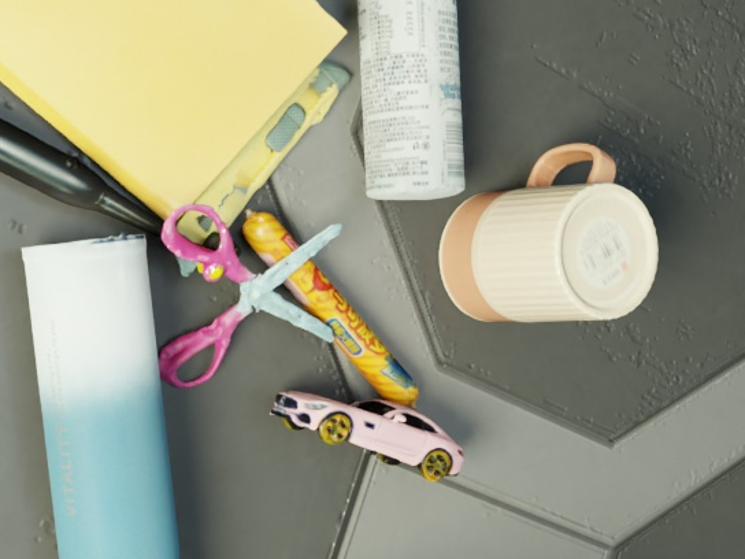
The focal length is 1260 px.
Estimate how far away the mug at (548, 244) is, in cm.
75.7
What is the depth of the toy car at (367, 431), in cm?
72.7
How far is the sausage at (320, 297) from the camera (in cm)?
73.5
